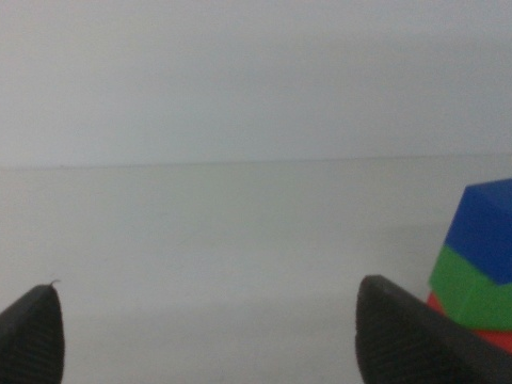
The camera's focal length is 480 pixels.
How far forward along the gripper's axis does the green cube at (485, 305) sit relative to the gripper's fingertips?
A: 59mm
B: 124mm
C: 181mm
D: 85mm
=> C
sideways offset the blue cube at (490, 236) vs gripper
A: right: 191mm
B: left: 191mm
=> A
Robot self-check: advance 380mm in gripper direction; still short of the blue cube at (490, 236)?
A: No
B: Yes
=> A
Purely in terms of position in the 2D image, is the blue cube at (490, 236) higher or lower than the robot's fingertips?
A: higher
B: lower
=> A
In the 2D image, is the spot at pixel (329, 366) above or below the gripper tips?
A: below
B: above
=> A
